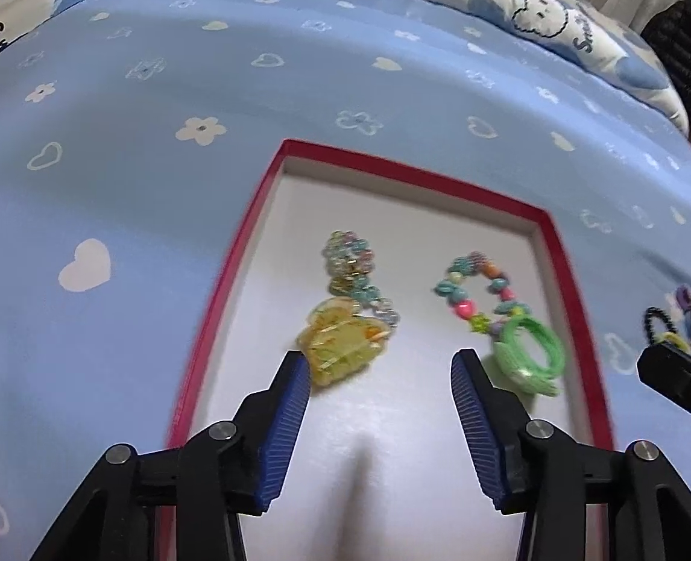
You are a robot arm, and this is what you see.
Input: Distance from point (292, 543) to point (337, 337)? Give it in millimetres. Tell me briefly.
Output: 96mm
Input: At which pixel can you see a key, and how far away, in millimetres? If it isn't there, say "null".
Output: null
Input: How far from the camera would you say the red-rimmed white tray @ (230, 263) is? Give it in millimetres. Answer in a sentence. If it isn't there, say "null".
Output: Its depth is about 175mm.
